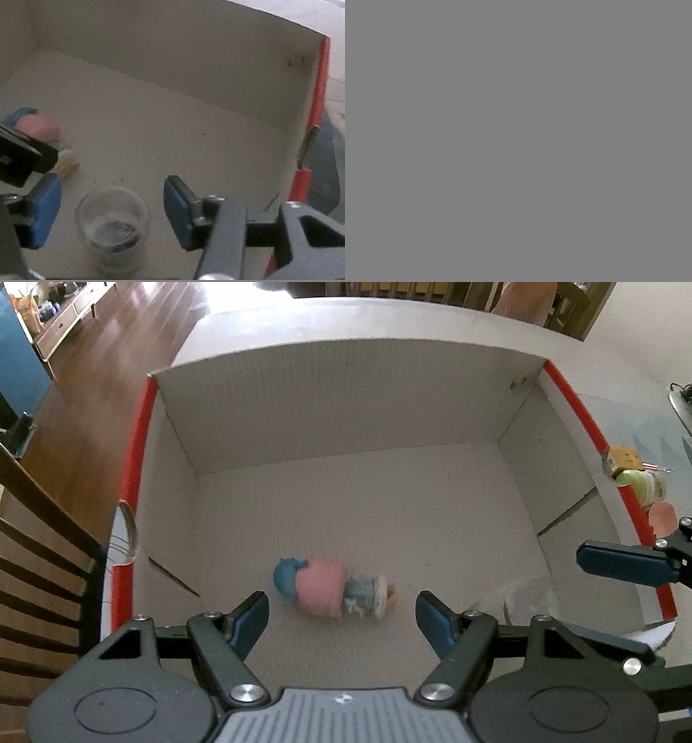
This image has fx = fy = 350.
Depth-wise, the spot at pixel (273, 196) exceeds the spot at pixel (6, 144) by 12.3cm.
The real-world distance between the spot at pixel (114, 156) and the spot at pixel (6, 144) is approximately 14.2cm.
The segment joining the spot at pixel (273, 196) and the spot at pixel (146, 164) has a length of 11.0cm.
